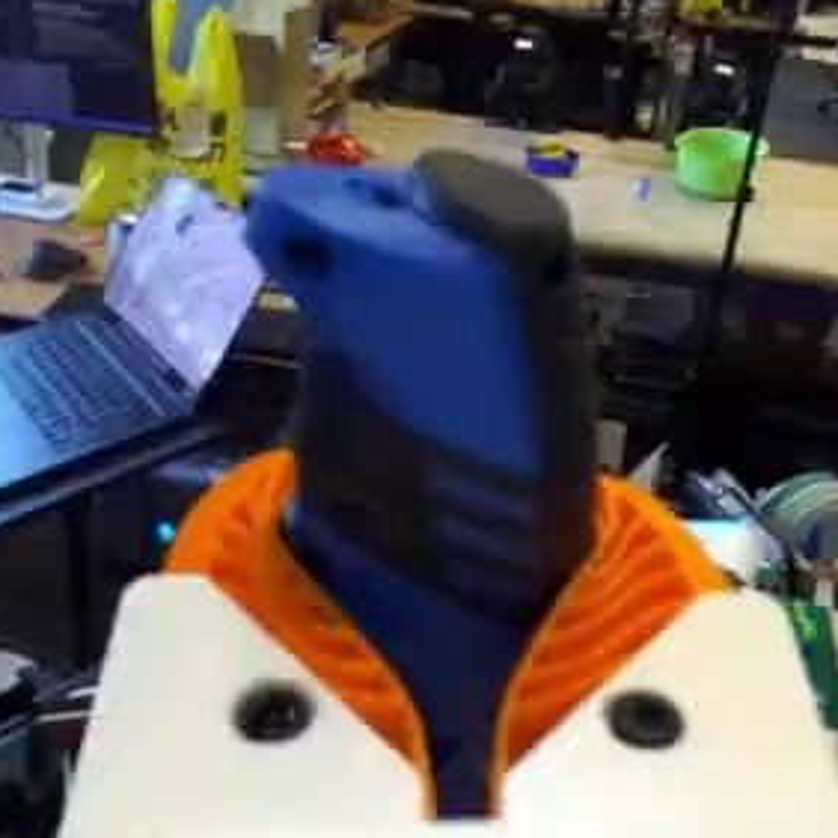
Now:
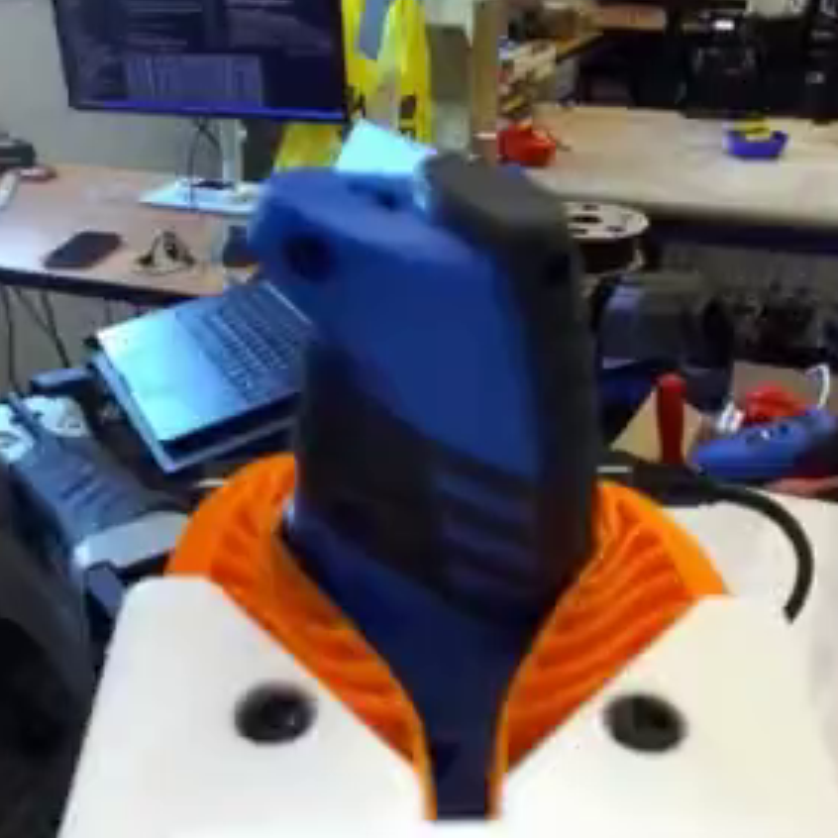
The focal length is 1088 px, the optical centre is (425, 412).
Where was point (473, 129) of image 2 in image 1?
[284, 137]
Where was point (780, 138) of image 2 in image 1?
[572, 156]
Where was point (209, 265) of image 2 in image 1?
[16, 281]
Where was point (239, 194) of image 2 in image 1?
[46, 198]
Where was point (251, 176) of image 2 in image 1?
[59, 178]
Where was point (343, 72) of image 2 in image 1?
[152, 88]
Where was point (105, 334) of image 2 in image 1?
out of view
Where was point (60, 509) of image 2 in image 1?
out of view
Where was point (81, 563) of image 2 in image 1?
out of view
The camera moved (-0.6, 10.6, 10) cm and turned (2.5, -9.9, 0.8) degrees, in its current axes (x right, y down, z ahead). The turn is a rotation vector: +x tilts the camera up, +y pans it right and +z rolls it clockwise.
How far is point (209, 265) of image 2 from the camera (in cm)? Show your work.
In image 1: (16, 281)
Lens distortion: small
Corrected for the turn = (16, 281) rotated by (-2.5, 9.9, -0.8) degrees = (219, 338)
Shift in y = 338 − 265 = 73 px
Pixels from centre = 338 − 412 = -74 px
Depth = (focal length × move down − pixels from centre × move ahead) / shift = (1088 × 10.6 − (-74) × 10) / 73 = (11532.8 − (-740)) / 73 = 12272.8 / 73 = 168.1 cm
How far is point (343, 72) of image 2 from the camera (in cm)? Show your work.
In image 1: (152, 88)
Lens distortion: small
Corrected for the turn = (152, 88) rotated by (-2.5, 9.9, -0.8) degrees = (343, 150)
Shift in y = 150 − 72 = 78 px
Pixels from centre = 150 − 412 = -262 px
Depth = (focal length × move down − pixels from centre × move ahead) / shift = (1088 × 10.6 − (-262) × 10) / 78 = (11532.8 − (-2620)) / 78 = 14152.8 / 78 = 181.4 cm
